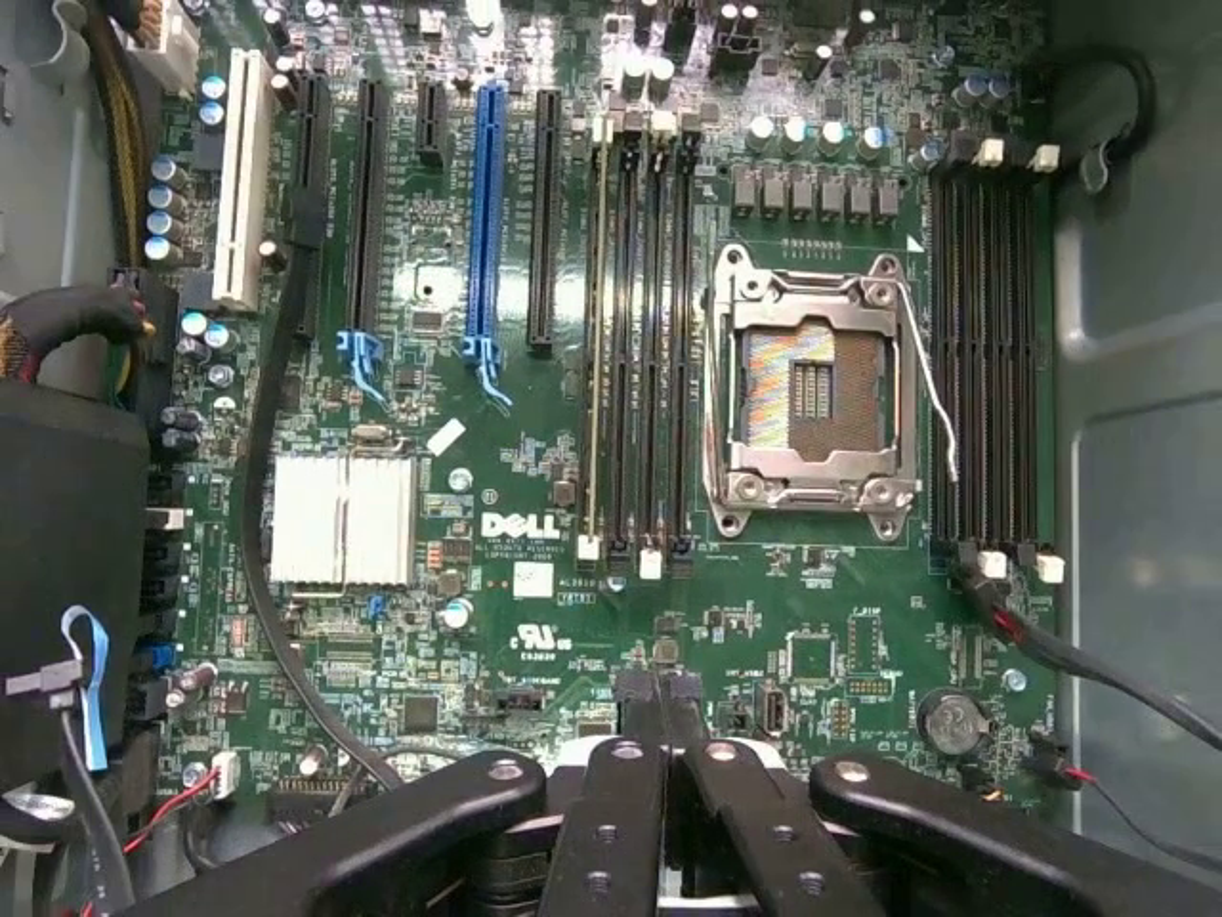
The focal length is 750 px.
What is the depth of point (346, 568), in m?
0.244
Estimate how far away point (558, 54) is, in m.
0.271
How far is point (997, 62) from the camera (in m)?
0.282
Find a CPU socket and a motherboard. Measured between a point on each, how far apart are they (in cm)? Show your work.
CPU socket: at (808, 354), depth ~ 26.5 cm
Motherboard: at (669, 381), depth ~ 26.2 cm
Difference in the image plane ~ 5.0 cm
Depth difference = 26.5 - 26.2 = 0.3 cm
Total distance = sqrt(difference in the image plane**2 + depth difference**2) = sqrt(5.0**2 + 0.3**2) = 5.0 cm
